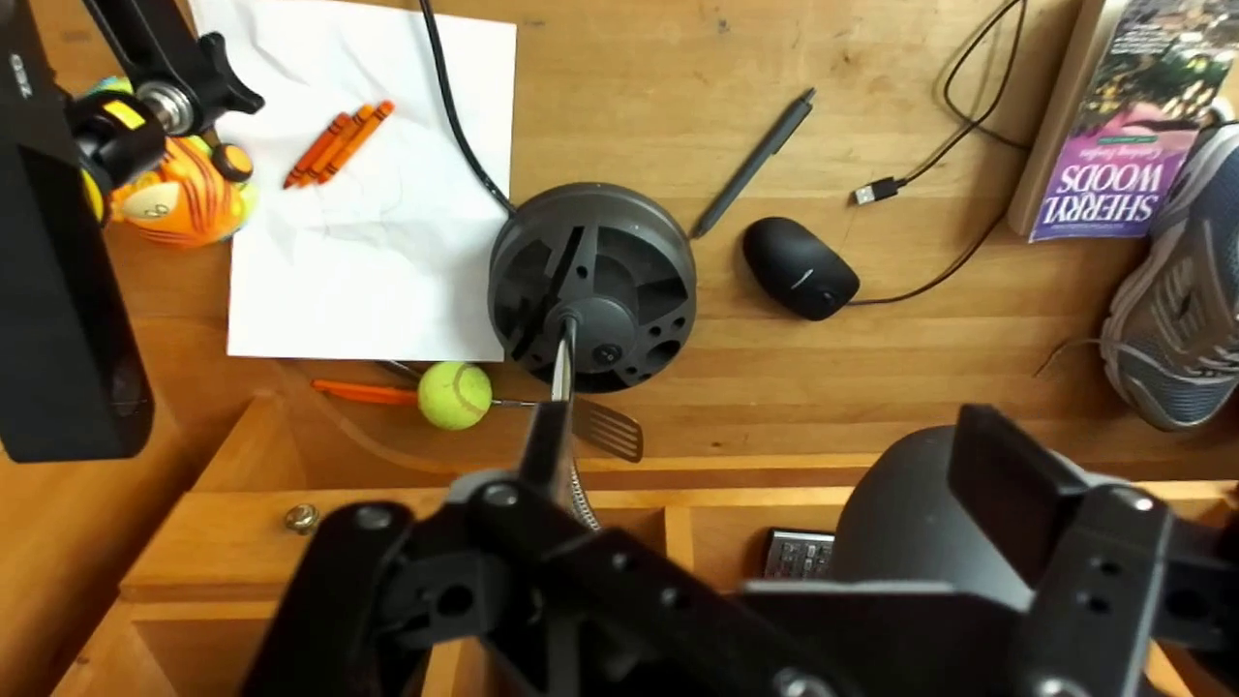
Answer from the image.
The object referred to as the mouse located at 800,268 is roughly 4in long.
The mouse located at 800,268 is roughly 2in across.
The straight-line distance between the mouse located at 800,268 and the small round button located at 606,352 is 7in.
